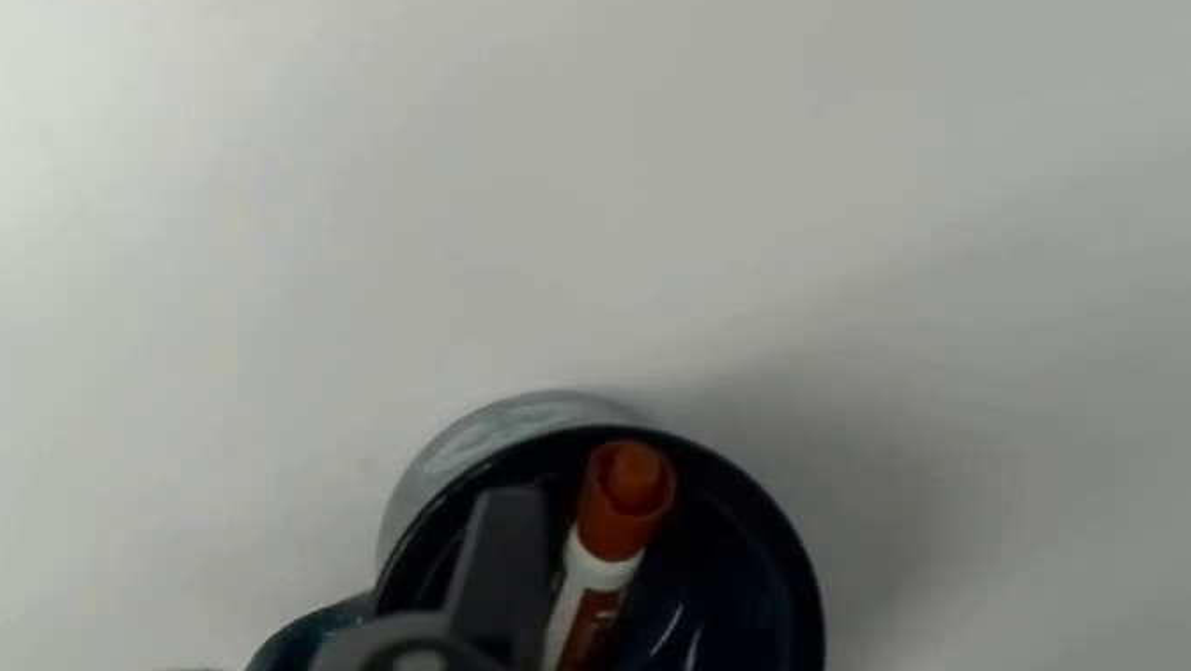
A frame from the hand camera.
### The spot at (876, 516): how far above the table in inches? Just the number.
0.0

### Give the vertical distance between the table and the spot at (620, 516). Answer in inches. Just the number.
4.2

